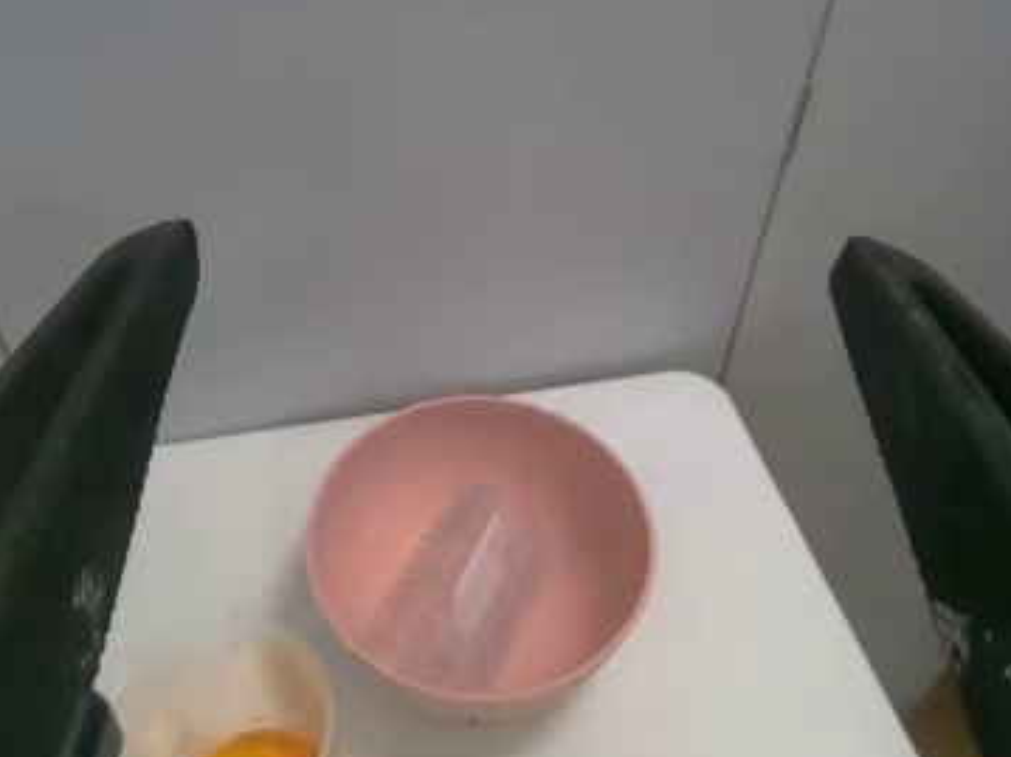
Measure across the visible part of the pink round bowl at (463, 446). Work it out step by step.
True size ≈ 13.9 cm
Opposite edges: (366, 663), (593, 436)
Apparent size = √((593 − 366)² + (663 − 436)²) = 321 px
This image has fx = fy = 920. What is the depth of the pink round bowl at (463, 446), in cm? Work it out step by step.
Distance from the camera = focal length × true size ÷ apparent size = 920 × 13.9 ÷ 321 = 39.8 cm
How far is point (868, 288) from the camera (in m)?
0.112
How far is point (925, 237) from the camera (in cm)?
52.7
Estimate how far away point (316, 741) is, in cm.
38.5
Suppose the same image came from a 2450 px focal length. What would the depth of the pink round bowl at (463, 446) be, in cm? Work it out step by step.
Distance from the camera = focal length × true size ÷ apparent size = 2450 × 13.9 ÷ 321 = 106.1 cm
